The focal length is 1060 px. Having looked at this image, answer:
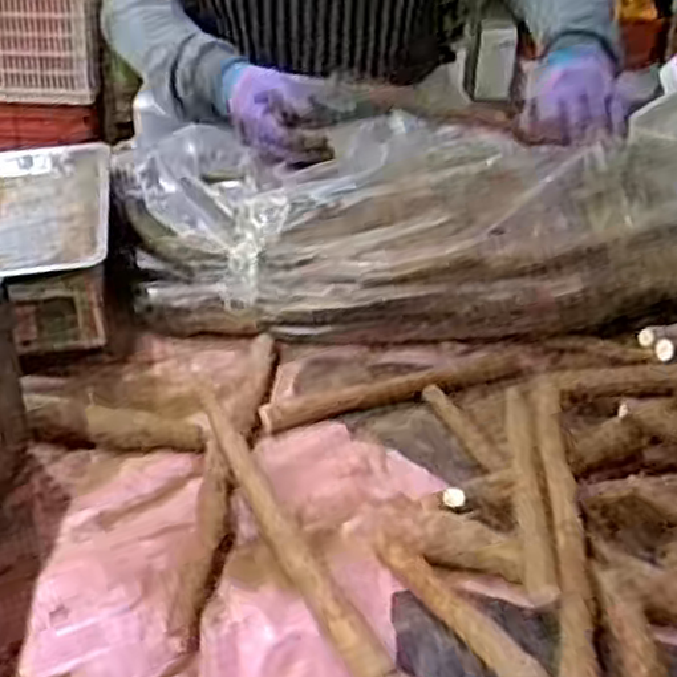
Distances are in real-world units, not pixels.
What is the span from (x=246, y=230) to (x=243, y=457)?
23.5 centimetres

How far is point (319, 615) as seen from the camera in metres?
0.663

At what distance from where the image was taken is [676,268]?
0.891 m

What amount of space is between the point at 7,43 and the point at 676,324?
2301 millimetres

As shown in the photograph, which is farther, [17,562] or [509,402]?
[509,402]

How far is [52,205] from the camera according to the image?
0.943 metres

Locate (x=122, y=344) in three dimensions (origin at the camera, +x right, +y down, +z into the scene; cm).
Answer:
(-19.3, 0.5, 93.9)

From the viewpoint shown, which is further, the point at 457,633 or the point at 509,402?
the point at 509,402

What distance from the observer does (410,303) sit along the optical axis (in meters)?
0.917

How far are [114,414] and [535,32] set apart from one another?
1.983 ft

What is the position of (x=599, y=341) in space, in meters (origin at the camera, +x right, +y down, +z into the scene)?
(0.219, 0.002, 0.905)

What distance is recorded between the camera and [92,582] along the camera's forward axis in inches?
27.60

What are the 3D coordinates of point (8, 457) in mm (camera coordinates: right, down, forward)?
(-237, 85, 756)

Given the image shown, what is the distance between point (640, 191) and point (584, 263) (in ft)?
0.268

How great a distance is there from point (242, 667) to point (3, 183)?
54.3cm

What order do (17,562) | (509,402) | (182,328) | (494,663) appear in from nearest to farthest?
(494,663), (17,562), (509,402), (182,328)

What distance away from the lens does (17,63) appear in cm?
274.0

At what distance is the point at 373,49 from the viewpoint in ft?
4.008

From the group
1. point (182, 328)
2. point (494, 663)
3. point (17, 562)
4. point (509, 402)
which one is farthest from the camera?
point (182, 328)

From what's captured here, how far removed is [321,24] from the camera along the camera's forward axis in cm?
120.4

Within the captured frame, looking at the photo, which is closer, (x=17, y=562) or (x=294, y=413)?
(x=17, y=562)

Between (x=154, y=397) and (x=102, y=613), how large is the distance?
0.229 meters

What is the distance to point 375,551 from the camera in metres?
0.731
